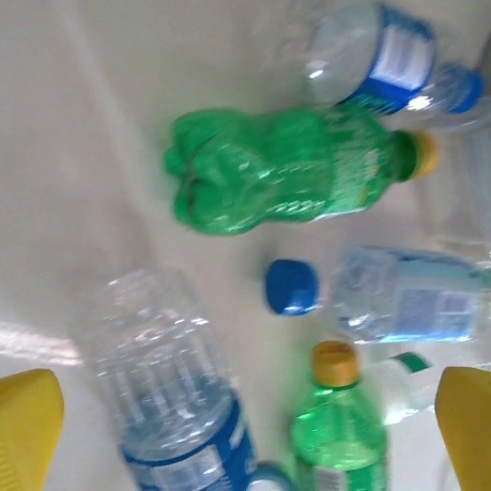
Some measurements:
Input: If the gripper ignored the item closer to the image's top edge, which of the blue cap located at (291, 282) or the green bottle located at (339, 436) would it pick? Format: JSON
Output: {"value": "the green bottle"}
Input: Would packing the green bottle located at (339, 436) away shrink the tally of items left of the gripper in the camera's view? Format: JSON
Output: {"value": "no"}
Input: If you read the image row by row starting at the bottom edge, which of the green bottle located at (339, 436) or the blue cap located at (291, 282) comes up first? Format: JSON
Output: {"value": "the green bottle"}
